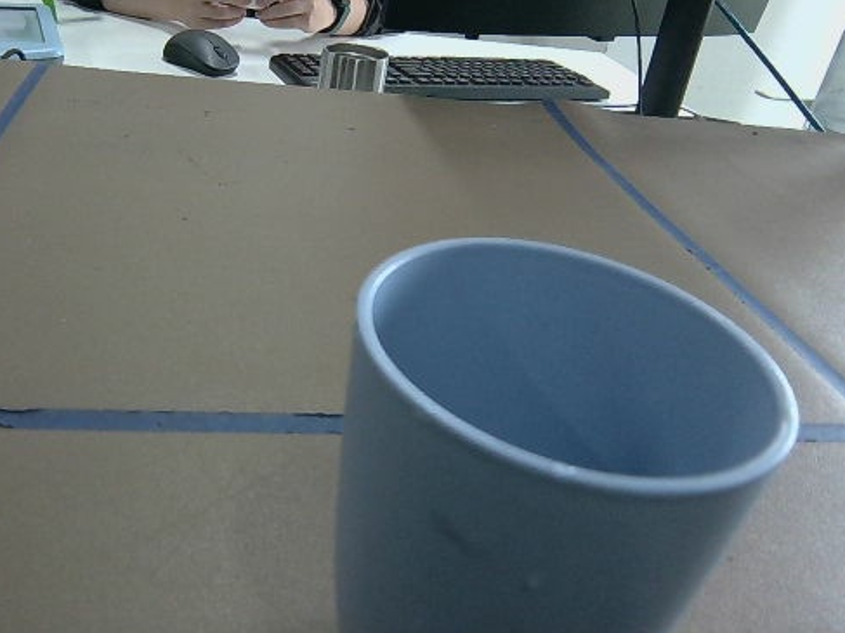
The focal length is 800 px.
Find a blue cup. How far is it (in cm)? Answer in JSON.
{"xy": [564, 430], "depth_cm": 19.1}
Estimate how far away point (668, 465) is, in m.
0.17
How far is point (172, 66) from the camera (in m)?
0.98
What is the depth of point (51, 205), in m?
0.41
